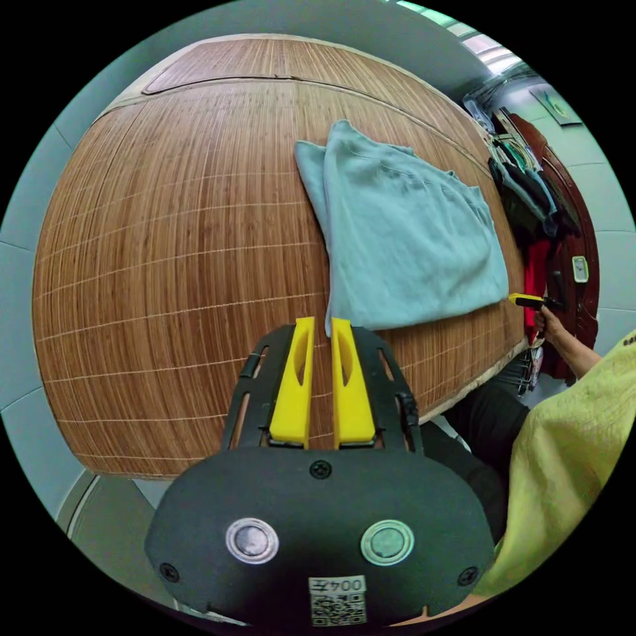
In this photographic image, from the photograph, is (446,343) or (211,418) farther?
(446,343)

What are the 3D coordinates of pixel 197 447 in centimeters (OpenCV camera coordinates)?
(-16.2, 16.5, 18.5)

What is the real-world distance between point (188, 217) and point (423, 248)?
33.7cm

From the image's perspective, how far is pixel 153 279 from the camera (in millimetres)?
168

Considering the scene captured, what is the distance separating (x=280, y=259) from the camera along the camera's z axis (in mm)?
217

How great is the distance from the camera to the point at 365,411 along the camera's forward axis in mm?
69

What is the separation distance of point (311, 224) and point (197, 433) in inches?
12.21

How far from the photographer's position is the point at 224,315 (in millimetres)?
199

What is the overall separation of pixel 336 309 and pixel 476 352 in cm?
41.8

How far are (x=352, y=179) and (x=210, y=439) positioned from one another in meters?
0.41

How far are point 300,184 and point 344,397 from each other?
266 mm

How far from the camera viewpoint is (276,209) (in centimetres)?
21.2

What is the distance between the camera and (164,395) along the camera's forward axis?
0.571 ft

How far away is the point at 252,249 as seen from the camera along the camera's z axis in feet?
0.68

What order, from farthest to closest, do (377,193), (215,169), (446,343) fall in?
1. (446,343)
2. (377,193)
3. (215,169)

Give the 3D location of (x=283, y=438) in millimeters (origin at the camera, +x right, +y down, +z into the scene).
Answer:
(-13, 42, 60)

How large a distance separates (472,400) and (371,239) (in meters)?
0.50

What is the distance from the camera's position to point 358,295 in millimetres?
220

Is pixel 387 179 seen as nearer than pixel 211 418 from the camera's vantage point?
No

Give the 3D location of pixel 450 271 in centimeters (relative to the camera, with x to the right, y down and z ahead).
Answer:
(22.6, -9.1, 27.0)

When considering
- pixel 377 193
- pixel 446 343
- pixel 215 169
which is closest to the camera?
pixel 215 169

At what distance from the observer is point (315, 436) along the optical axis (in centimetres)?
23.9

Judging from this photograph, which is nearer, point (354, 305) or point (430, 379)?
point (354, 305)
